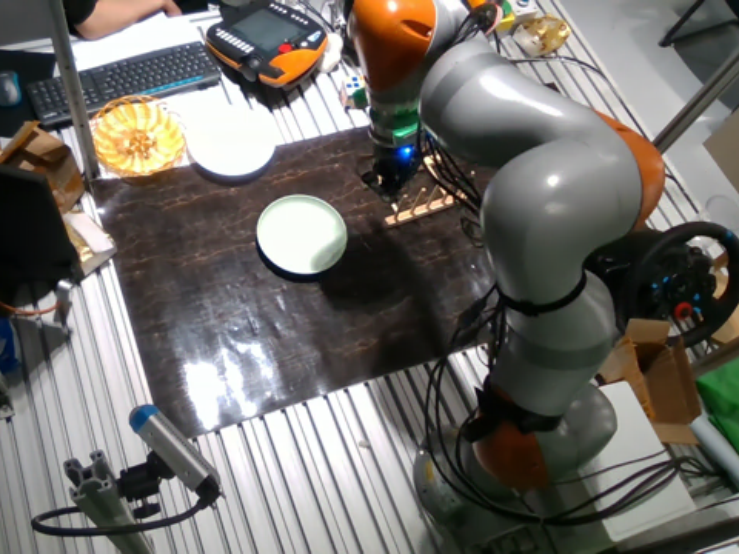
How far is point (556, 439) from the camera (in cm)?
92.3
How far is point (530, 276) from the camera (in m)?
0.79
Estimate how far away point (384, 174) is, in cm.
125.7
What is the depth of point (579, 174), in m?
0.75
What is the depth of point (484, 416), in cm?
96.2
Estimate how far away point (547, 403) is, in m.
0.90
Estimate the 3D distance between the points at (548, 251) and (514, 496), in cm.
39.3
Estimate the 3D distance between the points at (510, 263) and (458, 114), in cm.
21.1
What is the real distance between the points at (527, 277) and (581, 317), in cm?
9.8
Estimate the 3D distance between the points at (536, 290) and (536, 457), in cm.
26.4
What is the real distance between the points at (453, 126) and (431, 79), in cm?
7.5
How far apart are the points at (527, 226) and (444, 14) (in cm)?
42.1
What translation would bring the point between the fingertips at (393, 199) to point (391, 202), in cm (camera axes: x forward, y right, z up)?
-1.6, -0.5, -0.8
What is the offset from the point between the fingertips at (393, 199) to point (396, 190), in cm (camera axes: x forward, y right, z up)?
-2.2, 0.2, 1.5
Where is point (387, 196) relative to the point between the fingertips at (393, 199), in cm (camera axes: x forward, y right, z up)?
-3.0, -1.6, 0.2
